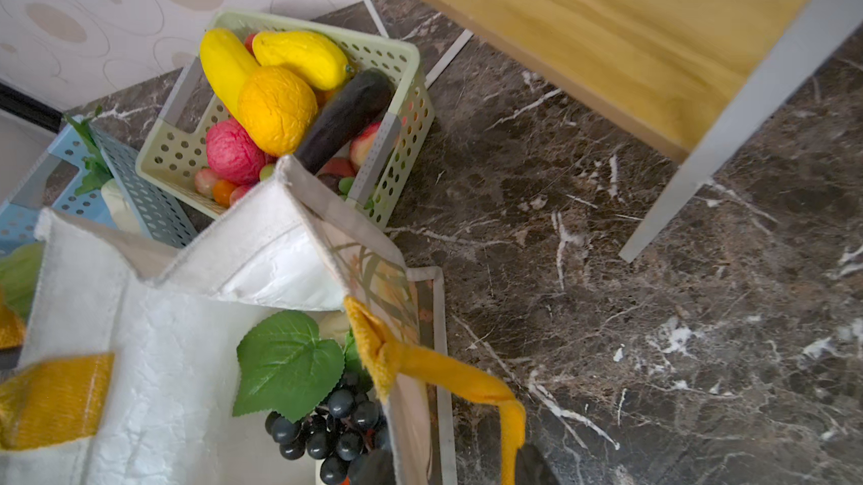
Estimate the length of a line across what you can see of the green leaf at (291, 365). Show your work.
Real size ≈ 7.5 cm
Edge pixels: (239, 361), (343, 369)
Size in pixels = sqrt((343 - 239)^2 + (369 - 361)^2) = 104 px
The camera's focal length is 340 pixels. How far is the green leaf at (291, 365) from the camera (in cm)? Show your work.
Depth = focal length * real size / size in pixels = 340 * 7.5 / 104 = 24.5 cm
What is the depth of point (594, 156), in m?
0.33
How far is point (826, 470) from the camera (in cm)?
23.5
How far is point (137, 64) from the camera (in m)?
0.55
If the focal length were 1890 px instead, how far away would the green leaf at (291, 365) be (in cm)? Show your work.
Depth = focal length * real size / size in pixels = 1890 * 7.5 / 104 = 136.3 cm
